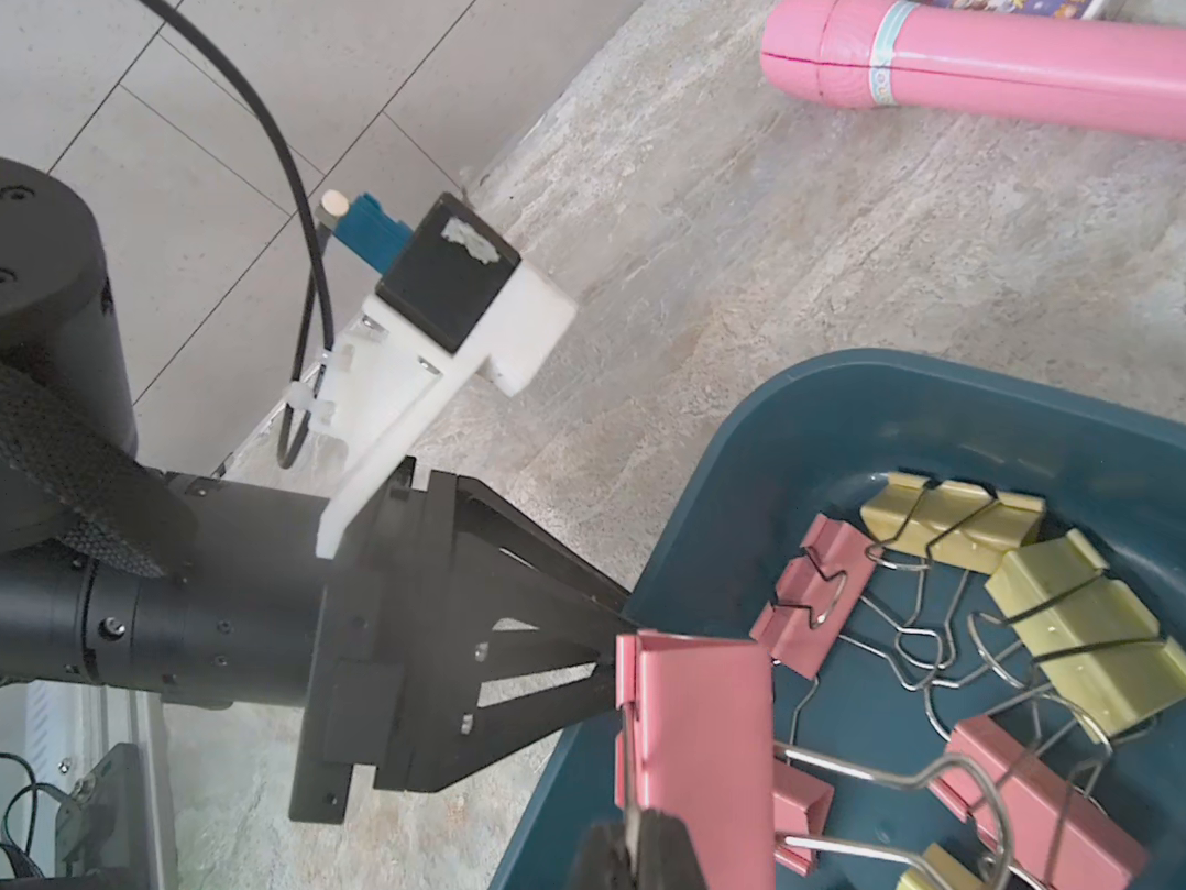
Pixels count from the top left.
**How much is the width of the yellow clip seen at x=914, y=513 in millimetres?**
26 mm.

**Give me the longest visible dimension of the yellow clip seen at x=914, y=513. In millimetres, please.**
50 mm.

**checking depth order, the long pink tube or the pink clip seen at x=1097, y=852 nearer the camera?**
The pink clip.

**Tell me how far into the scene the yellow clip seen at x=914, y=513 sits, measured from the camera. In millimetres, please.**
246 mm.

